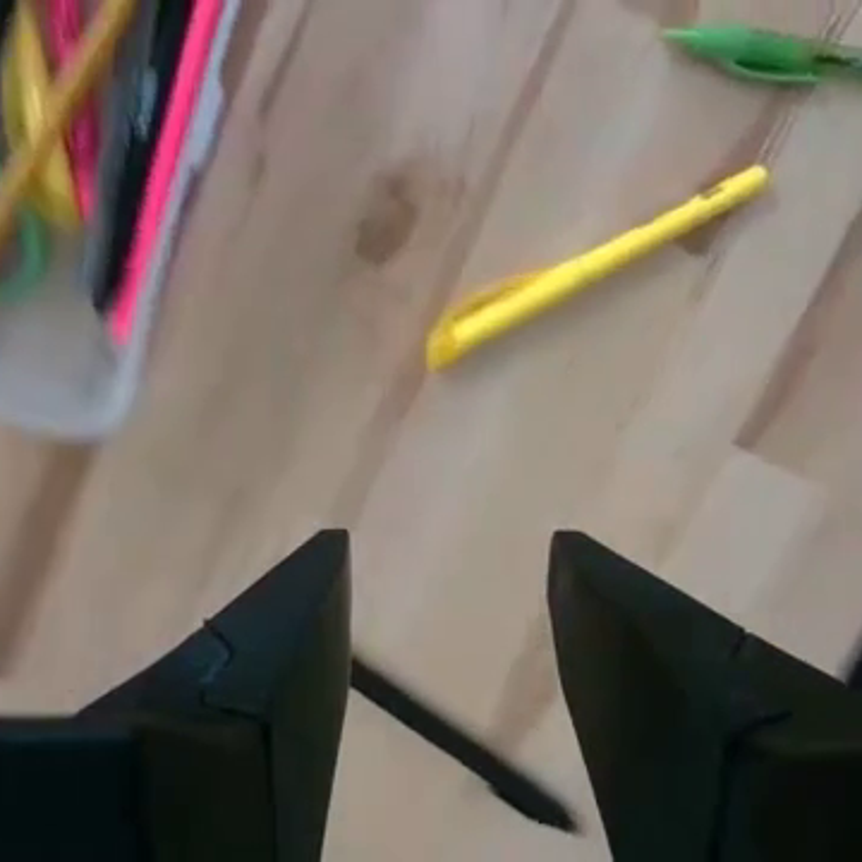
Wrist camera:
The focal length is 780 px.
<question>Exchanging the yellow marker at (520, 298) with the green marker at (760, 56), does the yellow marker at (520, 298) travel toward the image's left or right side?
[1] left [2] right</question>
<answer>2</answer>
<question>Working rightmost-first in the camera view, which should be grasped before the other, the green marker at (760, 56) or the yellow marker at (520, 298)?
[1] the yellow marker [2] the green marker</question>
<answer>2</answer>
